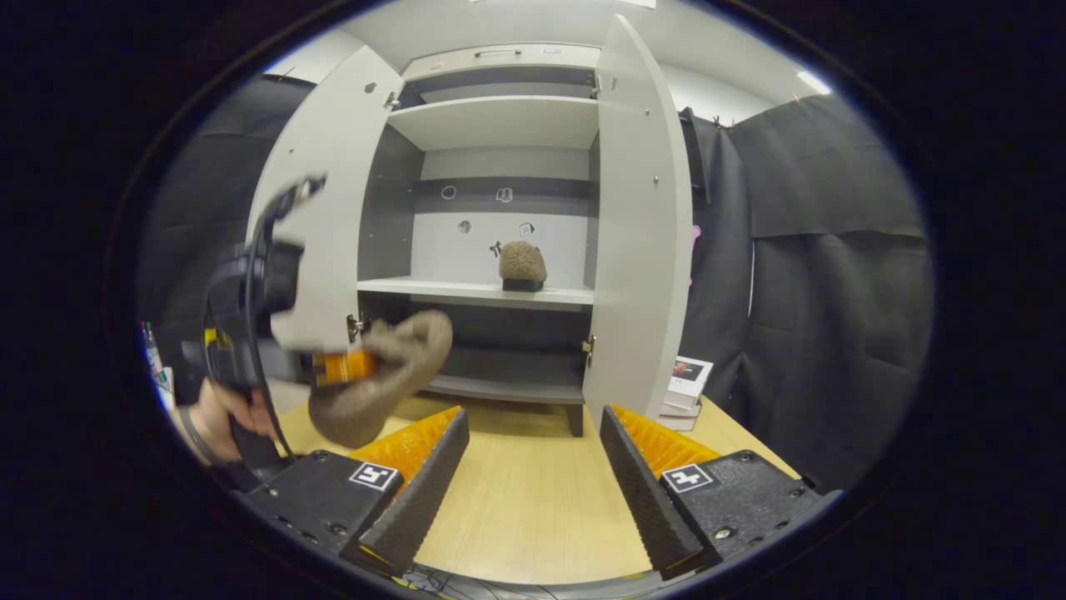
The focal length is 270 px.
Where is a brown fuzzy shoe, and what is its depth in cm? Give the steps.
Pixel: (523, 272)
Edges: (499, 266), (545, 266)
Span in pixels = 545 − 499 = 46 px
True span ≈ 7.1 cm
Distance from the camera = focal length × true span / span in pixels = 270 × 7.1 / 46 = 41.7 cm
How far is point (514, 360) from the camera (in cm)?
60.2
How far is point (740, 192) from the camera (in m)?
0.800
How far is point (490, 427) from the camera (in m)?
0.500
